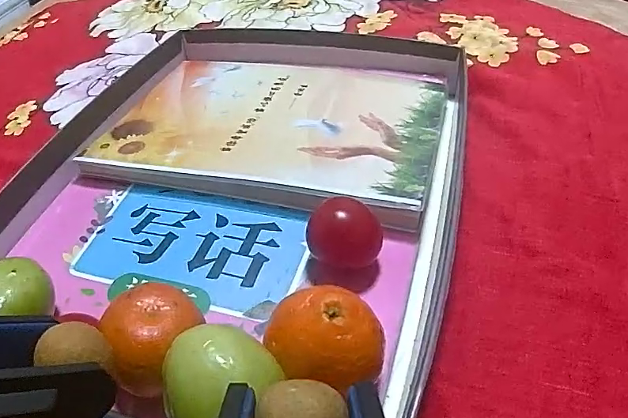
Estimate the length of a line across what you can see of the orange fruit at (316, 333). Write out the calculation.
Real span ~ 3.8 cm
Edge pixels: (269, 321), (384, 352)
Span in the image = sqrt((384 - 269)**2 + (352 - 321)**2) = 119 px
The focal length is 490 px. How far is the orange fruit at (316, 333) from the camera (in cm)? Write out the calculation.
Distance from the camera = focal length * real span / span in the image = 490 * 3.8 / 119 = 15.6 cm
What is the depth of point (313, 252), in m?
0.20
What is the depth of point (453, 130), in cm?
25.3
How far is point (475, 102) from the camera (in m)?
0.29
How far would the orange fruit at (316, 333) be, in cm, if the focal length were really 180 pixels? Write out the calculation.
Distance from the camera = focal length * real span / span in the image = 180 * 3.8 / 119 = 5.7 cm
